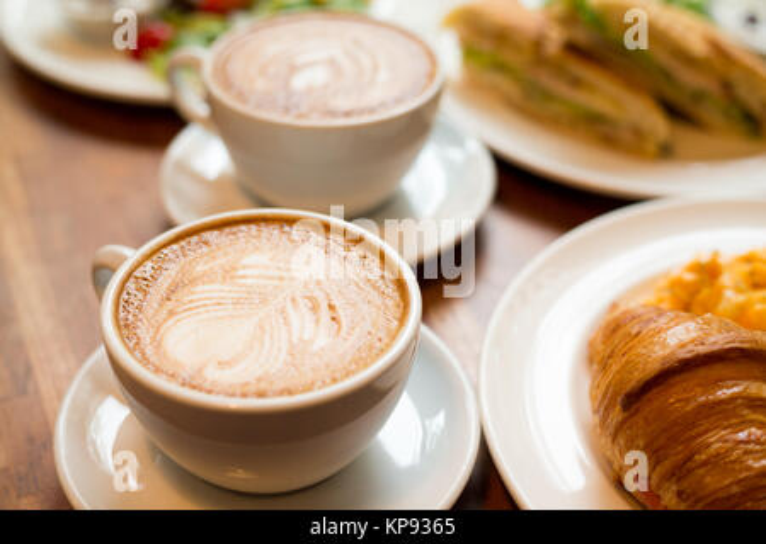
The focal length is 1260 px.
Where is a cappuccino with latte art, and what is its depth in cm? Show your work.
Pixel: (261, 308)
Endpoints: (121, 315), (407, 301)
Size in the image = √((407 - 121)² + (315 - 301)²) = 286 px
Physical size ≈ 9.7 cm
Depth = focal length · physical size / size in the image = 1260 · 9.7 / 286 = 42.7 cm
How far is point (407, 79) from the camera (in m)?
0.57
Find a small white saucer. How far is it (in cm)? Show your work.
Pixel: (370, 483)
Endpoints: (57, 456), (475, 442)
Size in the image = √((475 - 57)² + (456 - 442)²) = 418 px
Physical size ≈ 14.8 cm
Depth = focal length · physical size / size in the image = 1260 · 14.8 / 418 = 44.6 cm
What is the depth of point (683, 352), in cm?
43.4
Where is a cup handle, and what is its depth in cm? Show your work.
Pixel: (186, 89)
Endpoints: (182, 48), (208, 130)
Size in the image = √((208 - 182)² + (130 - 48)²) = 86 px
Physical size ≈ 4.1 cm
Depth = focal length · physical size / size in the image = 1260 · 4.1 / 86 = 60.1 cm
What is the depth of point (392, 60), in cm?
58.2
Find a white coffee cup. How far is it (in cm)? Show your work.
Pixel: (256, 424)
Endpoints: (106, 349), (385, 420)
Size in the image = √((385 - 106)² + (420 - 349)²) = 288 px
Physical size ≈ 9.2 cm
Depth = focal length · physical size / size in the image = 1260 · 9.2 / 288 = 40.2 cm
